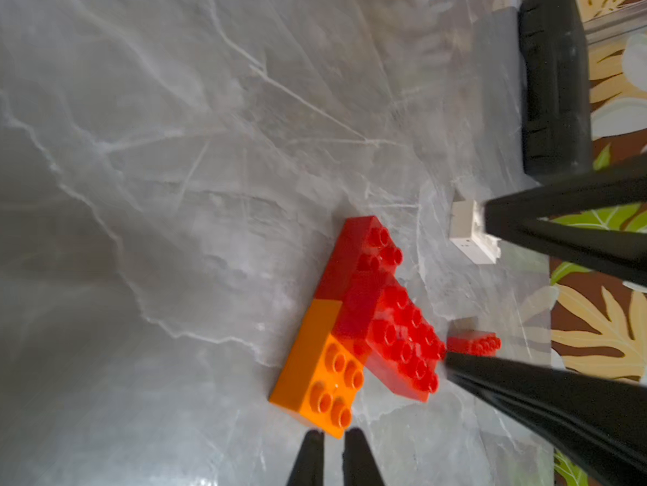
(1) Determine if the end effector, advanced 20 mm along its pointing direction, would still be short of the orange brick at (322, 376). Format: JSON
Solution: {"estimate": true}
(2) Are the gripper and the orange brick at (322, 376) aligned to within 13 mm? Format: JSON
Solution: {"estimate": false}
